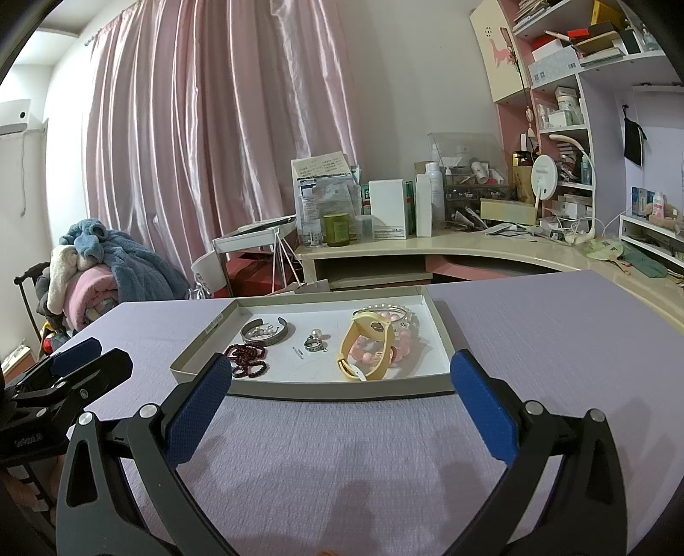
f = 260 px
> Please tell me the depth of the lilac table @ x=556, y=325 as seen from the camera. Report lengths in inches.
10.1 in.
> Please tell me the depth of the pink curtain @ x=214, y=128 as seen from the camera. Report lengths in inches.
36.6 in.
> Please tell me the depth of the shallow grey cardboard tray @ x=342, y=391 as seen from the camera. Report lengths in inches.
8.3 in.
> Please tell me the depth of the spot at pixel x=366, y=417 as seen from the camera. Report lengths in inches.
7.8 in.
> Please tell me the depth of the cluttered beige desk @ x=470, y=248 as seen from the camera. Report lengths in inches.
25.8 in.
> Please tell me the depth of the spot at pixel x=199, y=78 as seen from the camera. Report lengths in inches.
31.4 in.
